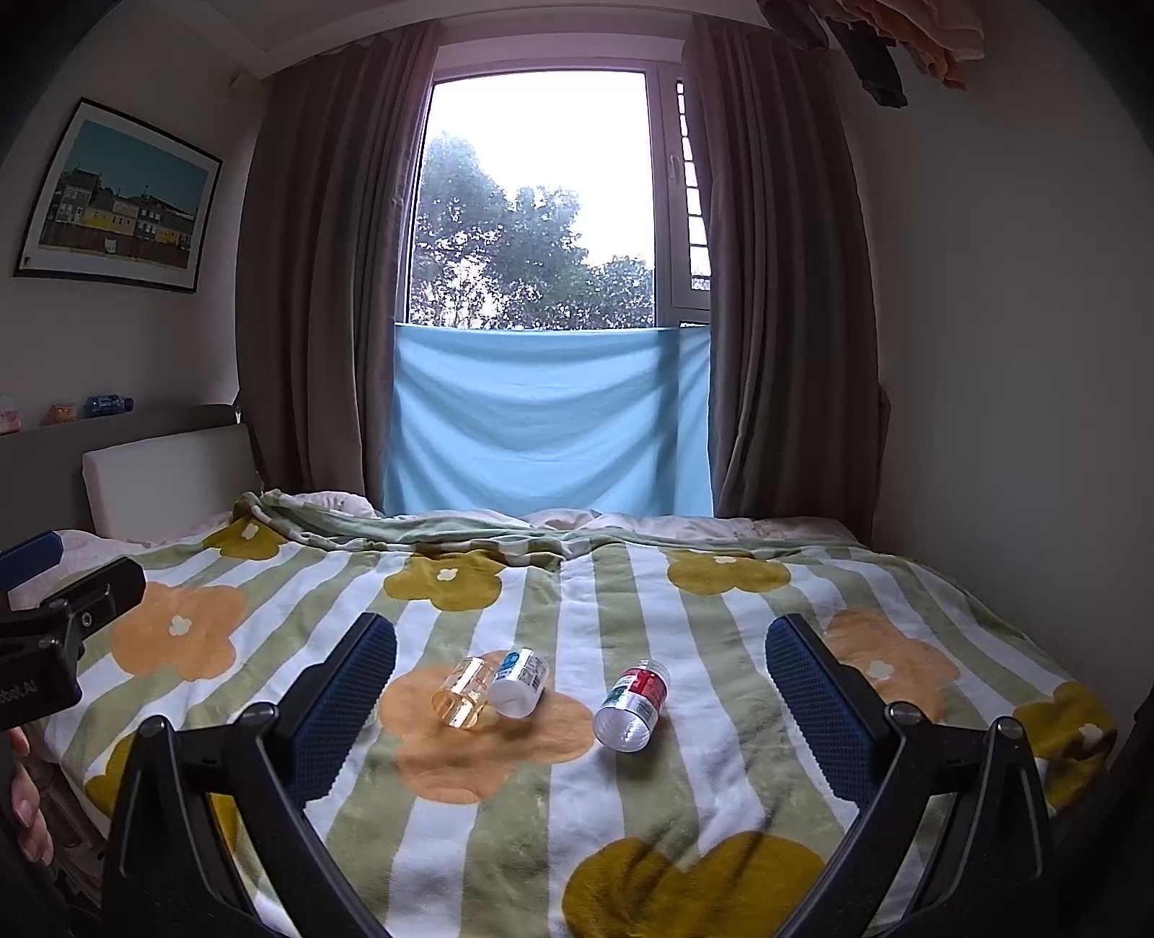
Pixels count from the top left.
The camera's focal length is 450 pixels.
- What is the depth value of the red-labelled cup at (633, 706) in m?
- 0.426 metres.
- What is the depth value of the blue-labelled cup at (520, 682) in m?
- 0.481 metres.
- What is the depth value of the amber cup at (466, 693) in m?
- 0.481 metres.
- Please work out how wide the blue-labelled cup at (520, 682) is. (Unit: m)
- 0.061 metres.
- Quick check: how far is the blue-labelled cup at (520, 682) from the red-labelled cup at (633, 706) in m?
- 0.137 metres.
